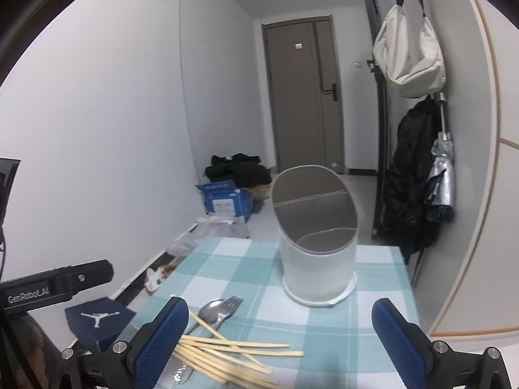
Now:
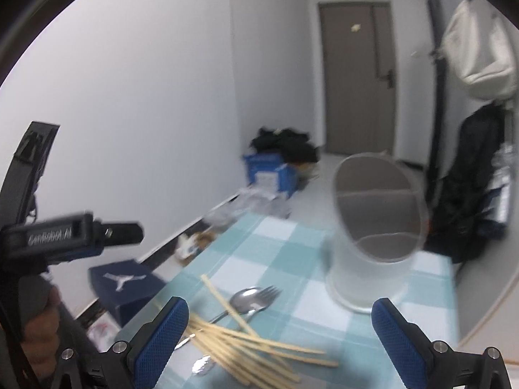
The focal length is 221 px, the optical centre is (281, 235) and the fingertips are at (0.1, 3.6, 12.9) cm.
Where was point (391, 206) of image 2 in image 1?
[327, 208]
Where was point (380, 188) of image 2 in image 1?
[316, 193]
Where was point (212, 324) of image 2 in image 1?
[186, 336]
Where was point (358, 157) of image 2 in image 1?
[294, 169]
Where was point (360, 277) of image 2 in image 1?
[307, 273]
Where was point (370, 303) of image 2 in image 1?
[324, 297]
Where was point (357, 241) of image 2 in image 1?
[297, 241]
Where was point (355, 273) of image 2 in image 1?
[302, 270]
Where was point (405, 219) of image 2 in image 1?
[341, 216]
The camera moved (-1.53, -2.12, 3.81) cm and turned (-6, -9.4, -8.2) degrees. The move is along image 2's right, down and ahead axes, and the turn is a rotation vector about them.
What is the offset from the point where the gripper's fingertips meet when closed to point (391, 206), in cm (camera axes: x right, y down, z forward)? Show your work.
In image 1: (327, 208)
Lens distortion: too large to triangulate
Estimated depth ~ 24.0 cm
Right of the camera ~ 13.2 cm
Down from the camera ~ -3.5 cm
From the fingertips = (right, down, depth) - fingertips = (13.2, -3.5, 24.0) - (0.1, 3.6, 12.9) = (13.1, -7.1, 11.1) cm
Is that point where the fingertips would close? no
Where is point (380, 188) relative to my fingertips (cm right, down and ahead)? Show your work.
In image 1: (316, 193)
Lens distortion: too large to triangulate
Estimated depth ~ 25.8 cm
Right of the camera ~ 12.7 cm
Down from the camera ~ -6.1 cm
From the fingertips = (right, down, depth) - fingertips = (12.7, -6.1, 25.8) - (0.1, 3.6, 12.9) = (12.6, -9.7, 12.9) cm
Is that point where the fingertips would close? no
